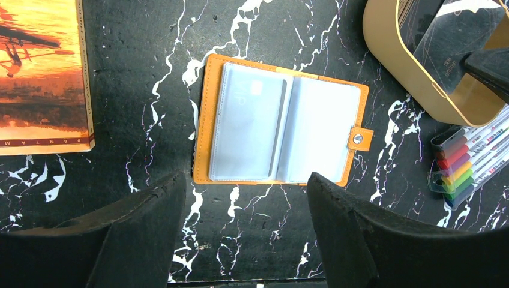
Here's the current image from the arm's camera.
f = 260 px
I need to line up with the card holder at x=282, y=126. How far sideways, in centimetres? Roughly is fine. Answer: Right: 3 centimetres
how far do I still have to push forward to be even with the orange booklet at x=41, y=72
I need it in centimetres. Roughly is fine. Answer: 5 centimetres
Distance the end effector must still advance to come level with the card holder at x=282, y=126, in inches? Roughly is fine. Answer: 3 inches
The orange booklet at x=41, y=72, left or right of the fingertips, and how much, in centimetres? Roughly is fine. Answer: Left: 12 centimetres
